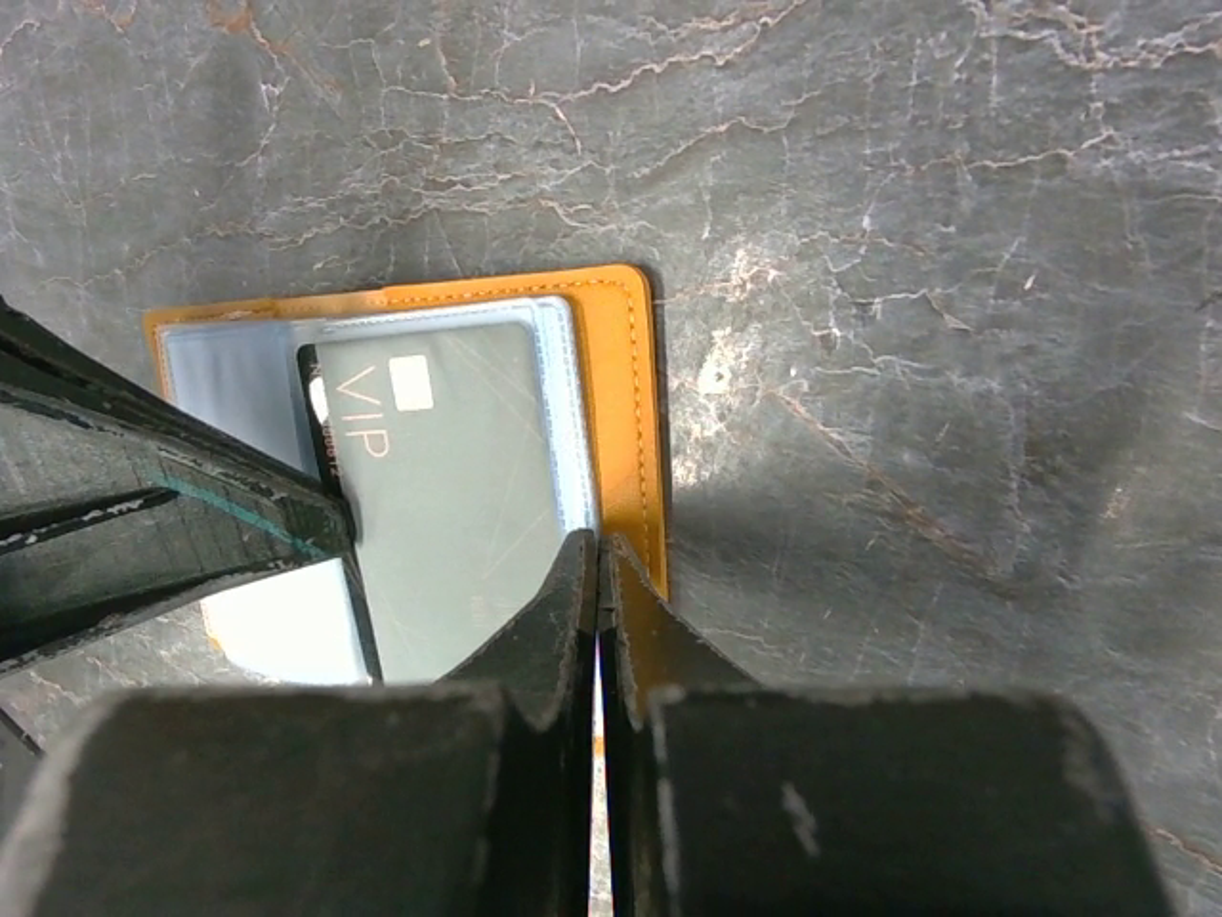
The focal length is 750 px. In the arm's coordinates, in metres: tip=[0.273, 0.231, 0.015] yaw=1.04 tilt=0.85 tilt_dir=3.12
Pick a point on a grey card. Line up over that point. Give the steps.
Grey card: at (430, 415)
Going straight down, the gripper lands at: (615, 540)
Gap right in the image ≈ -0.039 m
Gap up in the image ≈ 0.026 m
Image right, in the arm's axes = (cos(yaw), sin(yaw)) = (cos(1.04), sin(1.04)) = (0.506, 0.862)
Image up, in the arm's axes = (-sin(yaw), cos(yaw)) = (-0.862, 0.506)
Move = gap right · image right + gap up · image up = -0.039 · (0.506, 0.862) + 0.026 · (-0.862, 0.506) = (-0.042, -0.020) m
Goal = tip + move = (0.273, 0.231) + (-0.042, -0.020) = (0.231, 0.211) m
Length of the move = √((-0.042)² + (-0.020)²) = 0.047 m
Already lined up (within 0.02 m)? 0.047 ≥ 0.02, so no
